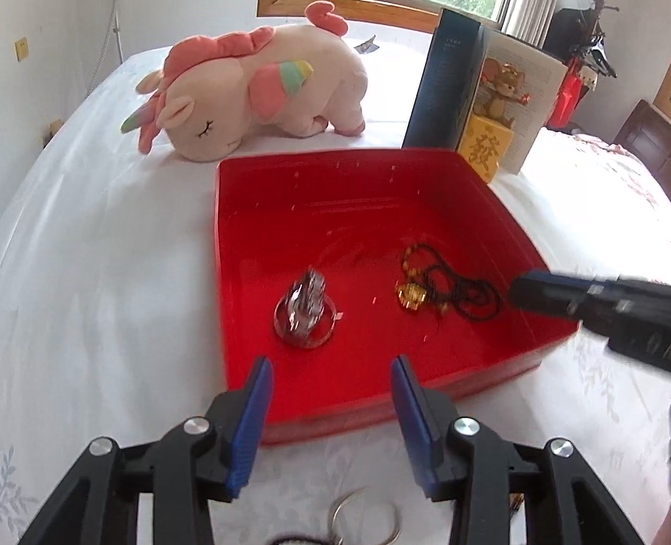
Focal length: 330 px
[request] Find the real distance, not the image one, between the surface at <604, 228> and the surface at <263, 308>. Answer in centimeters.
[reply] around 54.9 centimetres
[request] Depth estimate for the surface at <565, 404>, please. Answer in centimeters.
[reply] around 22.8 centimetres
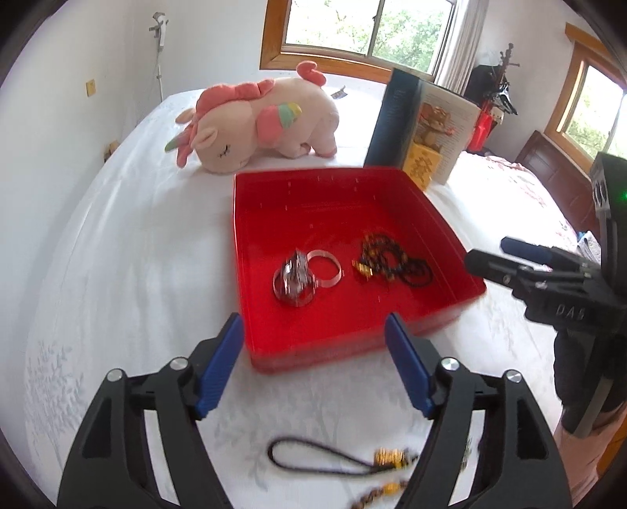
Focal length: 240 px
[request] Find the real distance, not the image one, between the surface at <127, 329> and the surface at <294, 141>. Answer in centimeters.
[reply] around 39.0 centimetres
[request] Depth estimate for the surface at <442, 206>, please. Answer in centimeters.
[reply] around 41.5 centimetres
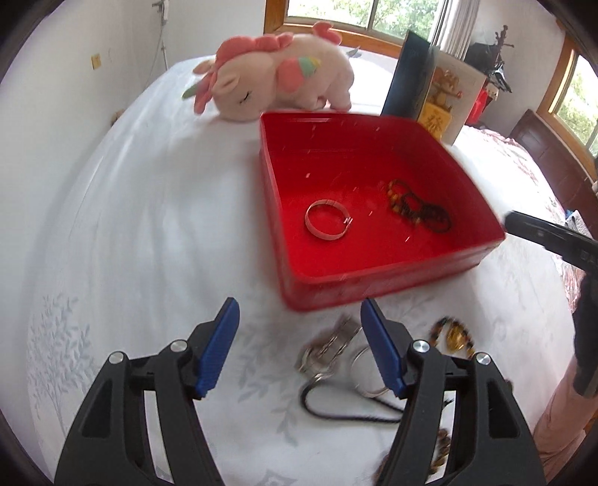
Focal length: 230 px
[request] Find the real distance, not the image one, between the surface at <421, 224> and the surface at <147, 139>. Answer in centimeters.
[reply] around 47.5 centimetres
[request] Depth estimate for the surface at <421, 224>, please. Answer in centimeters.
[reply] around 26.4 centimetres
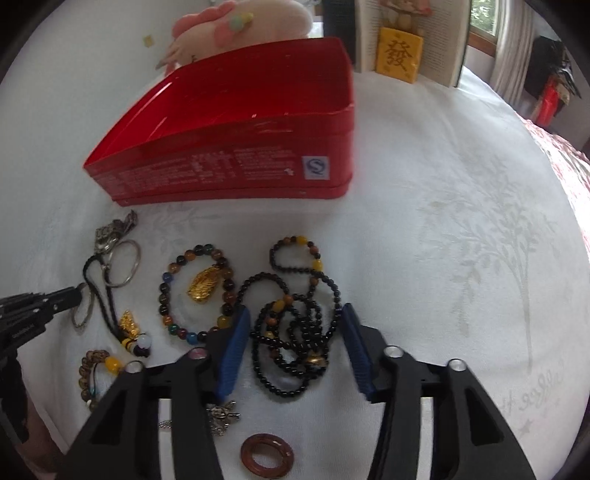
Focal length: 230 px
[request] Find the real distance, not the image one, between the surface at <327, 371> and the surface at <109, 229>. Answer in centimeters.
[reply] around 22.5 centimetres
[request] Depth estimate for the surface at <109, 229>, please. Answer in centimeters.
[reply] around 16.8 centimetres
